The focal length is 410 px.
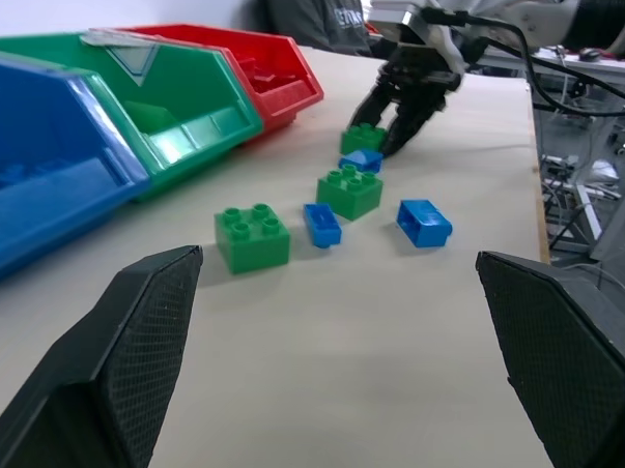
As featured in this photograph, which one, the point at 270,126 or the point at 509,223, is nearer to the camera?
the point at 509,223

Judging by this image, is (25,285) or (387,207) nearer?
(25,285)

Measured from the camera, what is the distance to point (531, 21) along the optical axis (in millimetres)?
319

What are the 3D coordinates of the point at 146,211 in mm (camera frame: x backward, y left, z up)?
(-252, 104, 14)

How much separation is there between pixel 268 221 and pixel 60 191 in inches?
3.83

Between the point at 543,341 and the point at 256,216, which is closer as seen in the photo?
the point at 543,341

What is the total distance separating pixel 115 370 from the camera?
5.8 centimetres

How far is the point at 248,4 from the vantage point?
1.099m

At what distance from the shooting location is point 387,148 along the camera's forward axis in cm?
34.6

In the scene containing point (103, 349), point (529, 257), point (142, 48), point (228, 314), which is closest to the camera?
point (103, 349)

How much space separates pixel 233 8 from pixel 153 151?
99.4cm

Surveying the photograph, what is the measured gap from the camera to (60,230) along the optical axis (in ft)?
0.581

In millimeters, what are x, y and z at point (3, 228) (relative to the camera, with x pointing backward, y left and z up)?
(-159, 123, 2)

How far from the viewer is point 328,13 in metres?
1.179

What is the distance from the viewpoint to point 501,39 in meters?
0.335

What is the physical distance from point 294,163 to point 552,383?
0.284 metres

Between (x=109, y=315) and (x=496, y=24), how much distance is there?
1.165 ft

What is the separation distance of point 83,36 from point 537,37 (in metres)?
0.371

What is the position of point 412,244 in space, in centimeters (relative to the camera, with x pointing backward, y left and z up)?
(-24.1, -5.9, -0.7)

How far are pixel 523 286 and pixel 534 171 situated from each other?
0.311 m

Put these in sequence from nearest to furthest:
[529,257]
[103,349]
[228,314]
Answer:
1. [103,349]
2. [228,314]
3. [529,257]

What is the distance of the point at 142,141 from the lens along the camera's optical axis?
0.734ft

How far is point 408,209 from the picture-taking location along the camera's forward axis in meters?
0.247
